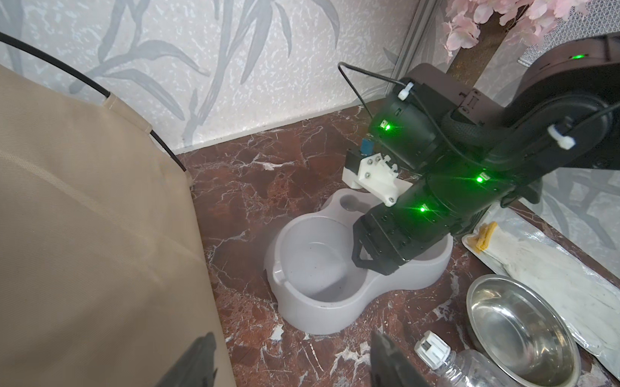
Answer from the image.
Operator: Tell me how far into the scene point 26,60 sits, measured from the camera.
Robot: About 31.9 cm from the camera.
Operator: Kindly provide the distance between point 240,100 and point 26,60.
Robot: The distance is about 32.0 cm.
Operator: What's the camera's distance to point 240,100?
Robot: Somewhere near 54.2 cm.
